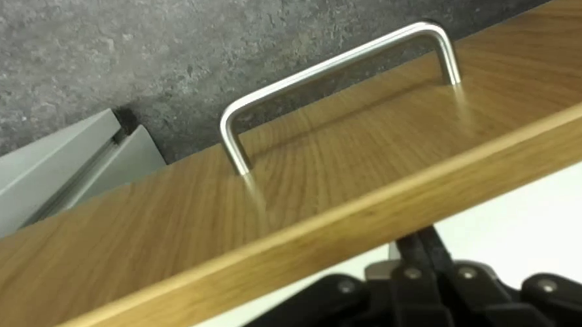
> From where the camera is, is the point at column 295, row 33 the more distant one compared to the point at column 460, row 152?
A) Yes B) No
A
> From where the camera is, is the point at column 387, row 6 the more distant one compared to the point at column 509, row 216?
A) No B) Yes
B
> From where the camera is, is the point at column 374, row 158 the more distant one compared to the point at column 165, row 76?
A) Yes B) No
B
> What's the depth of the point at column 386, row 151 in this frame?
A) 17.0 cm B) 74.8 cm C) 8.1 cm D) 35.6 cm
A
